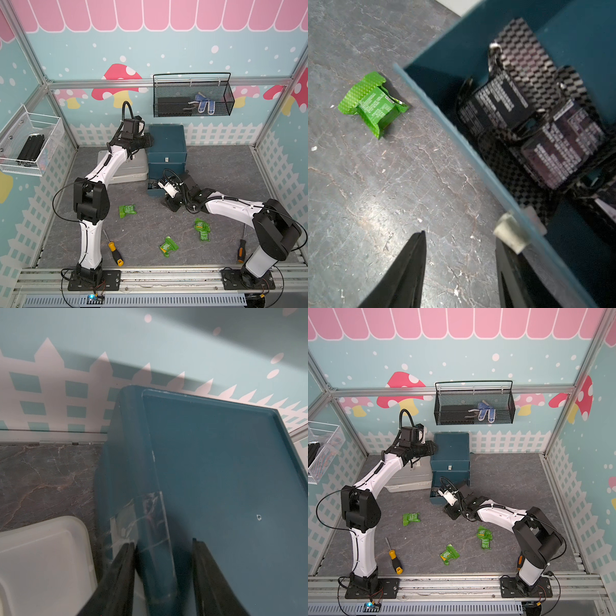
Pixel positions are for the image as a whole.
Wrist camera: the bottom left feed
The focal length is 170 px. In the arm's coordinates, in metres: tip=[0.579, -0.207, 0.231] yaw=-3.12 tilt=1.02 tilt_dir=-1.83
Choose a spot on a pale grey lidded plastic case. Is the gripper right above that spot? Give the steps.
Pale grey lidded plastic case: pixel (5, 569)
Going straight down, the gripper lands at: (161, 554)
Error right in the image ≈ -0.089 m
Error up in the image ≈ -0.009 m
Image right, in the arm's axes = (cos(yaw), sin(yaw)) = (cos(-3.12), sin(-3.12)) = (-1.000, -0.022)
Image up, in the arm's axes = (-sin(yaw), cos(yaw)) = (0.022, -1.000)
Move = error right · image right + error up · image up = -0.089 · (-1.000, -0.022) + (-0.009) · (0.022, -1.000) = (0.089, 0.011) m
Goal = tip + move = (0.579, -0.207) + (0.089, 0.011) = (0.668, -0.196) m
Length of the move = √(0.089² + 0.011²) = 0.090 m
Lined up (within 0.02 m)? 0.090 ≥ 0.02, so no
